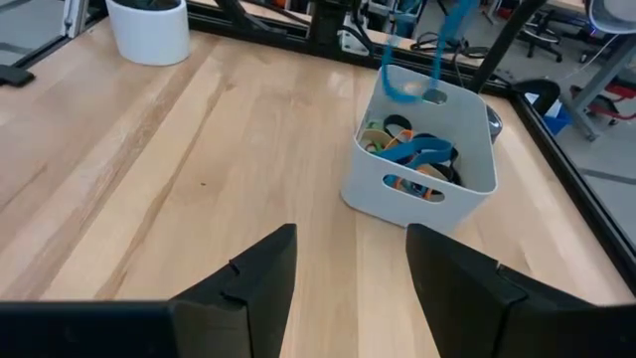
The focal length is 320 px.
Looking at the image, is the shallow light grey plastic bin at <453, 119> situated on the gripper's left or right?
right

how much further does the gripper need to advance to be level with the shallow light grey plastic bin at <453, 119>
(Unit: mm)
333 millimetres

